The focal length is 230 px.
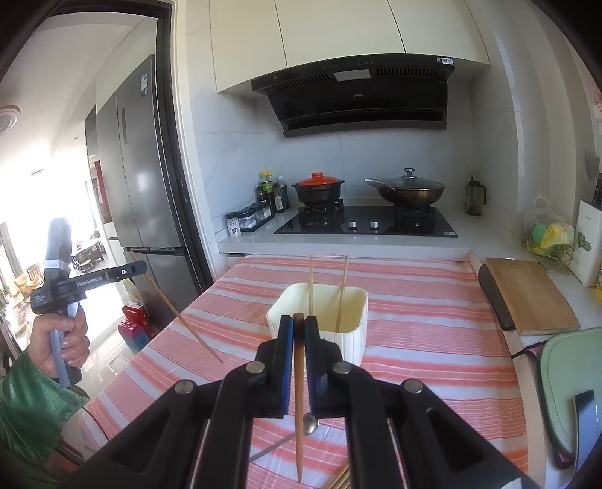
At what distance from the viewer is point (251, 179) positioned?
4.065 feet

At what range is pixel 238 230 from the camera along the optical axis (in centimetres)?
102.8

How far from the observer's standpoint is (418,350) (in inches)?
15.53

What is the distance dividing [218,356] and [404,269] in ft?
1.920

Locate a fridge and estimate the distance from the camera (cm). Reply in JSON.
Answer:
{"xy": [147, 169], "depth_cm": 91.3}

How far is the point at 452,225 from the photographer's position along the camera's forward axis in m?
0.807

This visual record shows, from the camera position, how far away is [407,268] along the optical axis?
67.8 cm

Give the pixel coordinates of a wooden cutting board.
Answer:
(527, 297)

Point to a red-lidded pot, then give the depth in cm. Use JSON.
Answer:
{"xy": [318, 188], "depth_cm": 98.0}

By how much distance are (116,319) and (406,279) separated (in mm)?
2917

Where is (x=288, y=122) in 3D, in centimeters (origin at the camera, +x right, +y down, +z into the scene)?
(-4.4, -74.2, 109.3)

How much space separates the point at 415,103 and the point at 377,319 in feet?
3.248

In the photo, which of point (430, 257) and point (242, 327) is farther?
point (430, 257)

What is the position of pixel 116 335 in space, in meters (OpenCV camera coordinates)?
(-1.846, 0.775, 1.742)

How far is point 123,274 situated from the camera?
0.236 meters

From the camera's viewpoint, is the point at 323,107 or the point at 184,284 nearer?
the point at 323,107

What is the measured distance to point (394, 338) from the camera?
43.8 cm

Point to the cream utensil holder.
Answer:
(320,324)

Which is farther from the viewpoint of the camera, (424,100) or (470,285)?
(424,100)

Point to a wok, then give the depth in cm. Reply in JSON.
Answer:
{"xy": [408, 190], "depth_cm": 78.4}

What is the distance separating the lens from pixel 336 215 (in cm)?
103.0

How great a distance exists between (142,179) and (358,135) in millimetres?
1179
